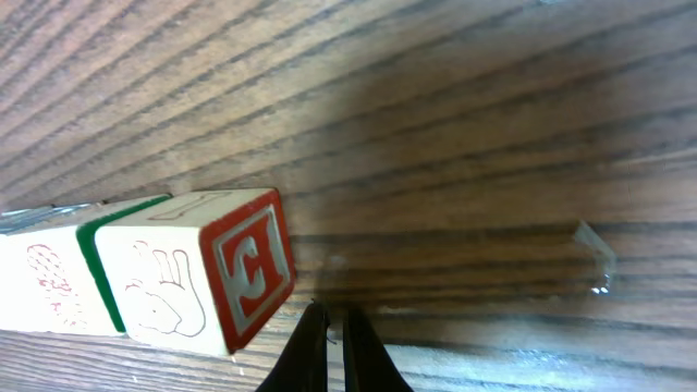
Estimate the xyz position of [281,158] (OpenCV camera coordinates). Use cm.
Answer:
(-1.6, -0.9, 9.0)

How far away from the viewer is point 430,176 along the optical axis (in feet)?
0.256

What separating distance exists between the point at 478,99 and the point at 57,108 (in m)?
0.130

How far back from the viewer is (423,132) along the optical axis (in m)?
0.076

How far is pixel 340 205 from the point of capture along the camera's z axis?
0.088 m

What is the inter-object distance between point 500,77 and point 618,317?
2.17 inches

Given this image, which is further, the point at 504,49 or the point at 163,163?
the point at 163,163

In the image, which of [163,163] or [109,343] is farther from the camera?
[109,343]

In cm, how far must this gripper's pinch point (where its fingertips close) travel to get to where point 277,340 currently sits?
2.8

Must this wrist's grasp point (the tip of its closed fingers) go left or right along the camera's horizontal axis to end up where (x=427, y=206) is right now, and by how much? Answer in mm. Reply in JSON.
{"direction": "right", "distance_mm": 19}

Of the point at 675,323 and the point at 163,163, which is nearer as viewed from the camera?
the point at 675,323

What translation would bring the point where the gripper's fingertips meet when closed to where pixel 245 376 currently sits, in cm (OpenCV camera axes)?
(-3.4, 2.8, 2.6)

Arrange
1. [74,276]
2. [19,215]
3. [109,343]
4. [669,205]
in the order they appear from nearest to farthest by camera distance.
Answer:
[669,205] → [74,276] → [19,215] → [109,343]

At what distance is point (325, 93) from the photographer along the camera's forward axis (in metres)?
0.081

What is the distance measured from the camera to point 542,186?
70 mm

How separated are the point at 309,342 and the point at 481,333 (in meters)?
0.042

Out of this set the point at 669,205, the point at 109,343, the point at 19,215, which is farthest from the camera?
the point at 109,343

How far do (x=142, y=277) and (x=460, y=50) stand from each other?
3.17 inches

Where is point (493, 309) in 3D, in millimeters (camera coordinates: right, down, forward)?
(35, 27, 82)

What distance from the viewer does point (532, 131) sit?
0.068m

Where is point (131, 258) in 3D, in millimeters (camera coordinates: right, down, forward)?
(-46, 14, 75)

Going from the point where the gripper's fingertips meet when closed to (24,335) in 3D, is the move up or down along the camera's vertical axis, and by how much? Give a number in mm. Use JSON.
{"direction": "down", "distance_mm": 35}

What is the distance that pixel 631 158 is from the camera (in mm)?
64

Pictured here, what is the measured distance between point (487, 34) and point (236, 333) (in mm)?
78

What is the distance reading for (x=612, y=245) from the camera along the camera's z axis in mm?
69

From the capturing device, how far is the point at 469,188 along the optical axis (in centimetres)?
7.6
